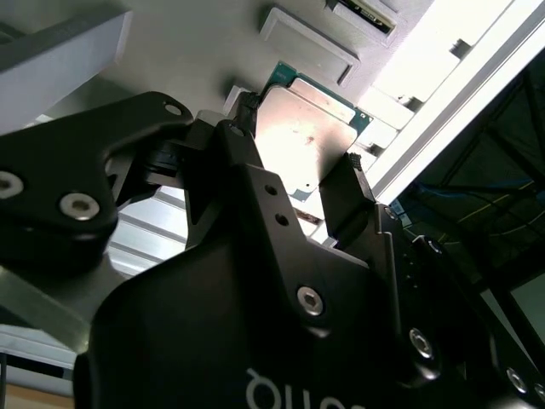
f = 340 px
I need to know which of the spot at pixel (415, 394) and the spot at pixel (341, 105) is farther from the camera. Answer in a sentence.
Given the spot at pixel (415, 394) and the spot at pixel (341, 105), the farther one from the lens is the spot at pixel (341, 105).
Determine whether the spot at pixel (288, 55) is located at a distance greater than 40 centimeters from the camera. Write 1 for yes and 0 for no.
0
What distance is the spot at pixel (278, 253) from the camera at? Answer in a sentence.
Measured from the camera, the spot at pixel (278, 253) is 7 centimeters away.
